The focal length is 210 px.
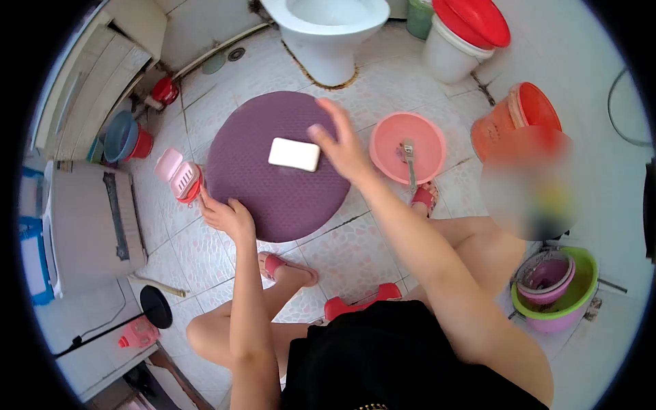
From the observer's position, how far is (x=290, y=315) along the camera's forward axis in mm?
750

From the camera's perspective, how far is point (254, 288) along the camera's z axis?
343mm

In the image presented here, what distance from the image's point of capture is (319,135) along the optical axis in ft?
1.07

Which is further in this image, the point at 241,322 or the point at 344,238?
the point at 344,238

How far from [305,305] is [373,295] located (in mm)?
269

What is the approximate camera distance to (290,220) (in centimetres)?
42.1

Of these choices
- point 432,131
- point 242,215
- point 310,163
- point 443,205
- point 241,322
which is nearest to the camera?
point 241,322

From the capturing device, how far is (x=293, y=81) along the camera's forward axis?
0.78m

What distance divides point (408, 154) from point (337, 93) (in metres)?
0.39

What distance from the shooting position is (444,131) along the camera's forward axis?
30.31 inches

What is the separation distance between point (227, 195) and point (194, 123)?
0.68 meters

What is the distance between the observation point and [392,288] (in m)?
0.73

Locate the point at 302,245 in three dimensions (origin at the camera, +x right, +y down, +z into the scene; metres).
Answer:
(-0.135, 0.131, 0.780)

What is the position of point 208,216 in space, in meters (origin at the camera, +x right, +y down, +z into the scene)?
(-0.265, 0.012, 0.371)

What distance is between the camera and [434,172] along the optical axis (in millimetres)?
719

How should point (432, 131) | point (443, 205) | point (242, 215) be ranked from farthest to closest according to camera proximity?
point (443, 205) > point (432, 131) > point (242, 215)

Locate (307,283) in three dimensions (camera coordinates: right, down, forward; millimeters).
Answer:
(-112, 255, 708)

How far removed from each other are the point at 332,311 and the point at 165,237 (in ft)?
2.78

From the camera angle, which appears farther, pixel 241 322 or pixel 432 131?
pixel 432 131

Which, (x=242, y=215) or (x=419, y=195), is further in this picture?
(x=419, y=195)

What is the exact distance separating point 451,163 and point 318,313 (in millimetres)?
807

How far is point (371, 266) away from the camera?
2.511 ft

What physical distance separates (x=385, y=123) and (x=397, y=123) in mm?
46
